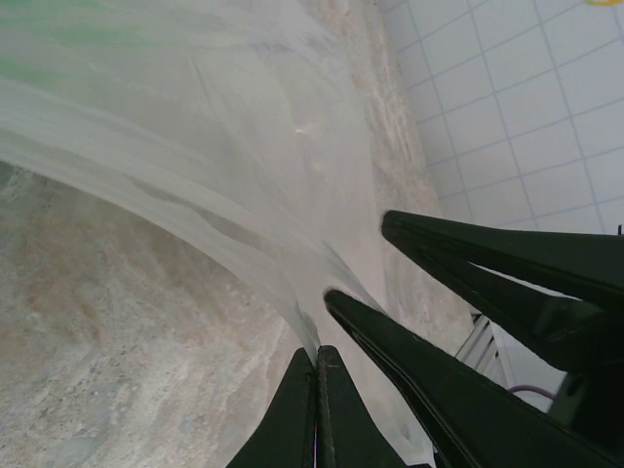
Query: Please determine whether the surface at x=516, y=328 is closer to the camera than the surface at x=102, y=276. Answer yes or no.
Result: yes
Query: Compute the depth difference, the surface at x=285, y=57 minus the surface at x=239, y=121.
Result: 0.073 meters
Query: what's the real distance the surface at x=516, y=328 to the surface at x=102, y=276
Result: 0.200 meters
Query: Give the 3D distance separating the surface at x=56, y=374 and the surface at x=239, y=121.
Result: 0.218 meters
